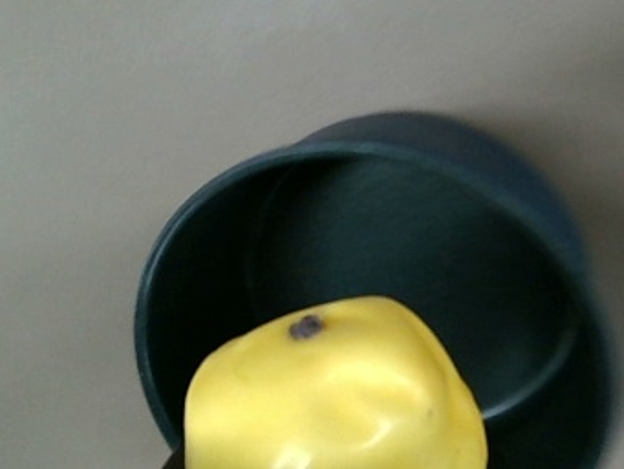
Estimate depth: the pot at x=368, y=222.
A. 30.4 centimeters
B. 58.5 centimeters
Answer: A. 30.4 centimeters
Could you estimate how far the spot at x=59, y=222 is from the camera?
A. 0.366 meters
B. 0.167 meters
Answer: A. 0.366 meters
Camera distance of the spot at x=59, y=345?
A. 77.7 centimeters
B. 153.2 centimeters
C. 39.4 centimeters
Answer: C. 39.4 centimeters
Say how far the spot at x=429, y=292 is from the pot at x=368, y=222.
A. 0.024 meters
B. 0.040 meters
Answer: B. 0.040 meters
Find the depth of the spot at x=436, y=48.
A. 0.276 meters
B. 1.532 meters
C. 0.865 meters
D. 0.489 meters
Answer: A. 0.276 meters
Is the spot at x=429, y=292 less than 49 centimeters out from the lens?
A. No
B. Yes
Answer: B. Yes
